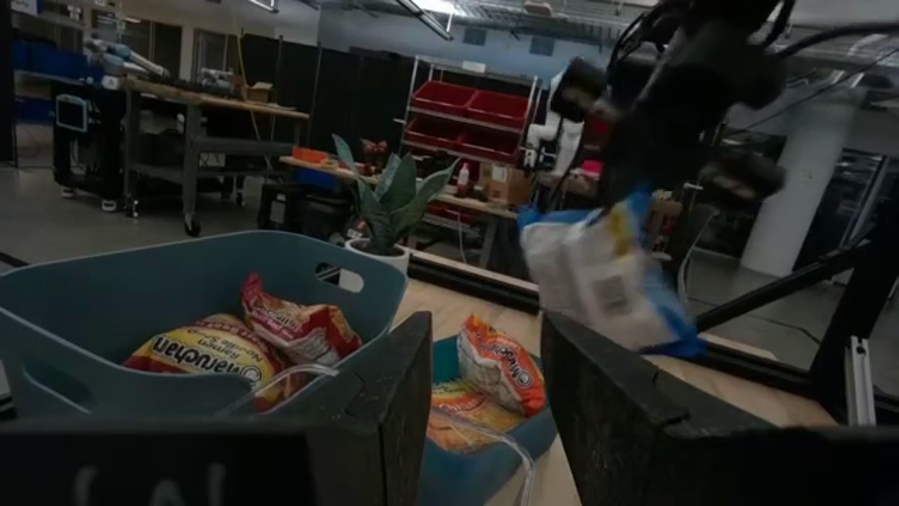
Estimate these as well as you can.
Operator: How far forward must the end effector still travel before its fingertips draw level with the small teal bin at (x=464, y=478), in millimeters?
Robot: ~134 mm
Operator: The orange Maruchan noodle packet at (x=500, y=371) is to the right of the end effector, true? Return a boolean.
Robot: true
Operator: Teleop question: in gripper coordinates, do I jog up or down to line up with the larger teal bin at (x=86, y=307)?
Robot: down
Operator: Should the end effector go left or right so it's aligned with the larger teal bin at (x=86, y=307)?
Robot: left
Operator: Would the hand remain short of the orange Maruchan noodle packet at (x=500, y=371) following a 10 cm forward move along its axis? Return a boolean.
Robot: true
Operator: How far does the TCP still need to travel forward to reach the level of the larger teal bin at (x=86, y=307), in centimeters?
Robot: ~20.0 cm
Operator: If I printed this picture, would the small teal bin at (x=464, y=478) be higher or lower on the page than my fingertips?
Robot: lower
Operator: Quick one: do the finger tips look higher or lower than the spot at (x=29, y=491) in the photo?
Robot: higher
